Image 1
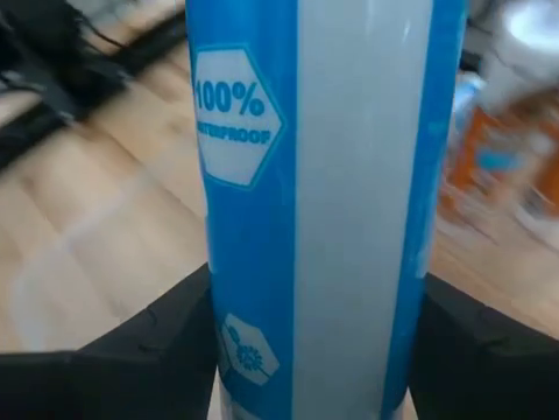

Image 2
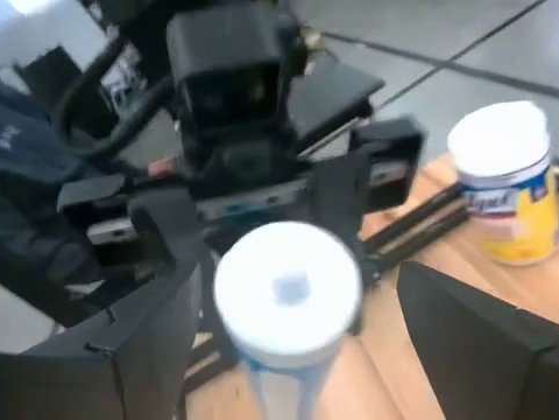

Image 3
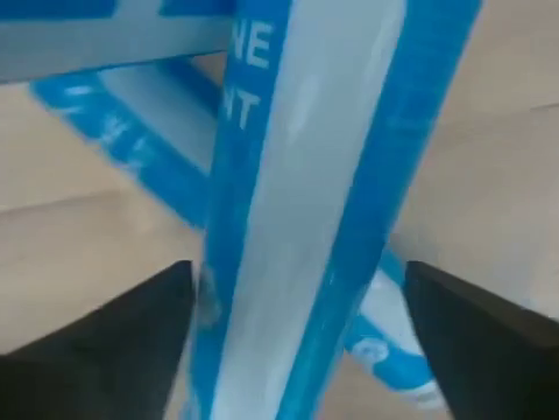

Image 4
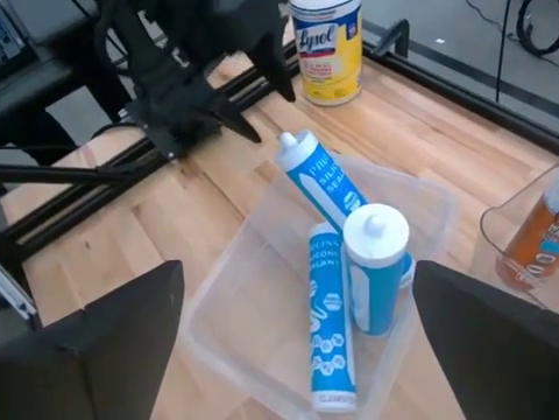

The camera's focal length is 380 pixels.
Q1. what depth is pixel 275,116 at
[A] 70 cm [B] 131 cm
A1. A

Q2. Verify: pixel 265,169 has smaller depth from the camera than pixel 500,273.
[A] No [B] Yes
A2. A

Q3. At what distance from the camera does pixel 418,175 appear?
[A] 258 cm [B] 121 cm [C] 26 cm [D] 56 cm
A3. D

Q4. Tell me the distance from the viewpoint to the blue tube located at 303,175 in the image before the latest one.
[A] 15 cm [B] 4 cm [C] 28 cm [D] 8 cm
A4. D

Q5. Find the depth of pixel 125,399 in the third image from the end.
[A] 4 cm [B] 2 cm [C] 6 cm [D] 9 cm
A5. C

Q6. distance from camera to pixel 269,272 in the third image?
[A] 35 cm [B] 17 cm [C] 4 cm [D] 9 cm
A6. D

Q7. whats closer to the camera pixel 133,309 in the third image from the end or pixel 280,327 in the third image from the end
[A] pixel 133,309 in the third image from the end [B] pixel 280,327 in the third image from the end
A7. A

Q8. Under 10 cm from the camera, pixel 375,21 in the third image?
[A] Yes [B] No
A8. A

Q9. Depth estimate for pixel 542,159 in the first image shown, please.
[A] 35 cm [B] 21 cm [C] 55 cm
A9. A

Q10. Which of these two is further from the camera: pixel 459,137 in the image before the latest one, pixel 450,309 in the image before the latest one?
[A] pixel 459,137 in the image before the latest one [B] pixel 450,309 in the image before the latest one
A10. A

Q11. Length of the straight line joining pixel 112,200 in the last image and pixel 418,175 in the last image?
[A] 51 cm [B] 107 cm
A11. A

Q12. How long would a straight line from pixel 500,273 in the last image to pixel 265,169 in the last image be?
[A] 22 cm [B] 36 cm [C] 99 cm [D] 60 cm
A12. B

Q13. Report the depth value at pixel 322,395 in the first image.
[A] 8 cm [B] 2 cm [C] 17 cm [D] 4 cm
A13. A

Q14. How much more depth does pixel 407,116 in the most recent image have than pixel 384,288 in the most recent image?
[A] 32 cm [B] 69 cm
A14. A

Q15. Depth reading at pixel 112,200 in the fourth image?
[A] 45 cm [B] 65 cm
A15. B

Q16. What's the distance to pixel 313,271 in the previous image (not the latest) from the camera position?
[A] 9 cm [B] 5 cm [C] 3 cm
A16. A

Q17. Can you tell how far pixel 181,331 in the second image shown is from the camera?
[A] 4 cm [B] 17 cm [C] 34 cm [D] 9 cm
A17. D

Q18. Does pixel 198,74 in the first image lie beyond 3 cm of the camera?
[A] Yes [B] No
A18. A

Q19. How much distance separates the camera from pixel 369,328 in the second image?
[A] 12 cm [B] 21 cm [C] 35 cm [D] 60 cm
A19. D

